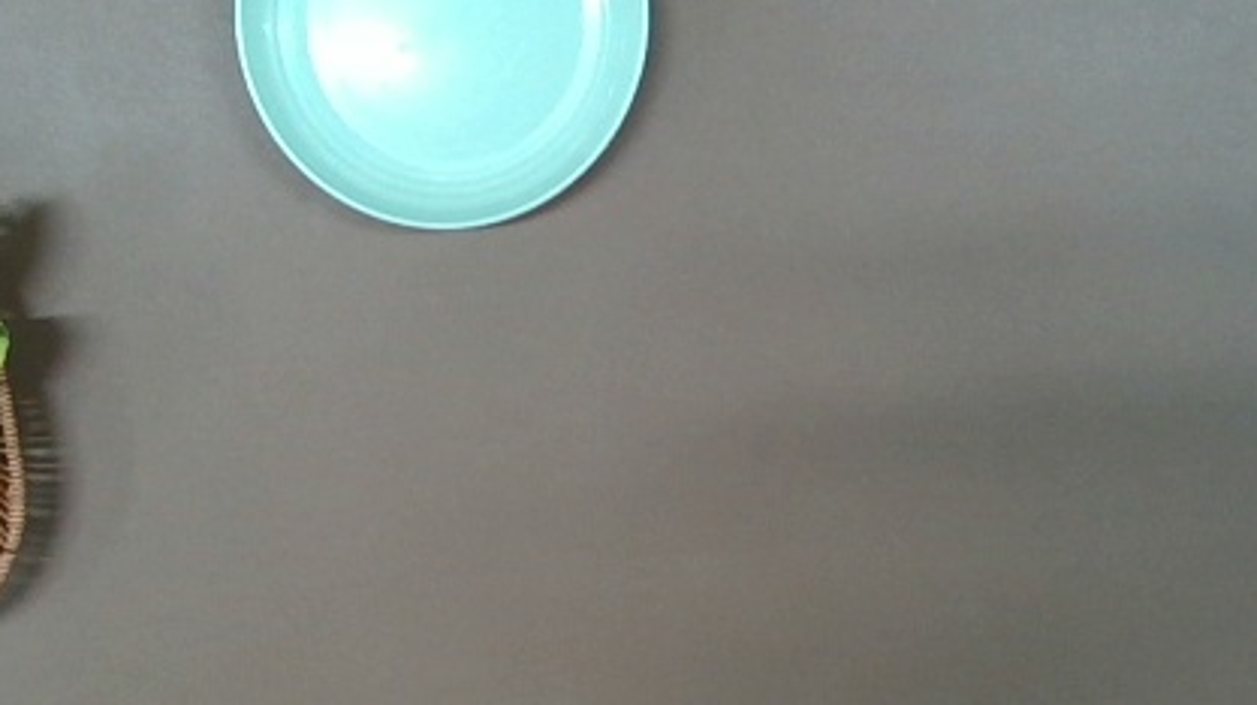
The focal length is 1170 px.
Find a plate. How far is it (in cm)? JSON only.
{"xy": [444, 13], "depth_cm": 57.7}
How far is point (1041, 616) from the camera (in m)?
0.644
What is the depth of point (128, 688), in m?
0.663
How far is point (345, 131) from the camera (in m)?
0.587
